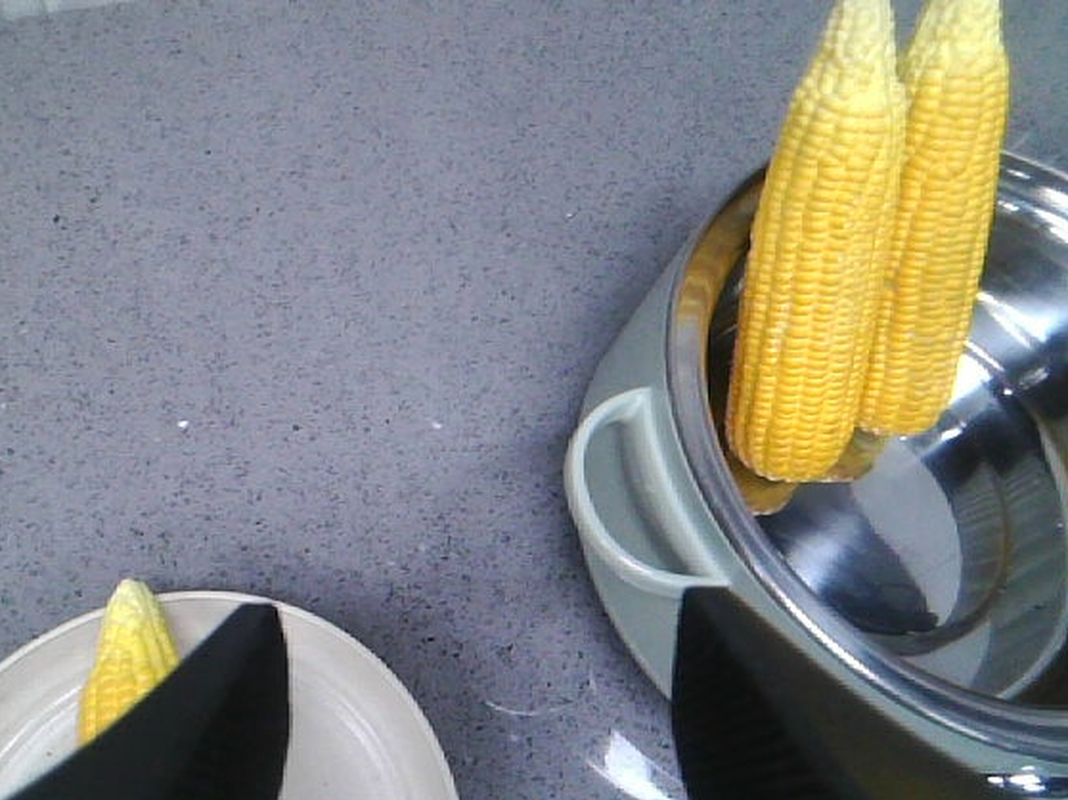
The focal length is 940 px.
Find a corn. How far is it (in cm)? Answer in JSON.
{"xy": [822, 228], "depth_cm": 31.2}
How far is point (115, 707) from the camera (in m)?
0.31
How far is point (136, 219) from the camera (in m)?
0.46
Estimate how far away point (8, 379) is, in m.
0.41
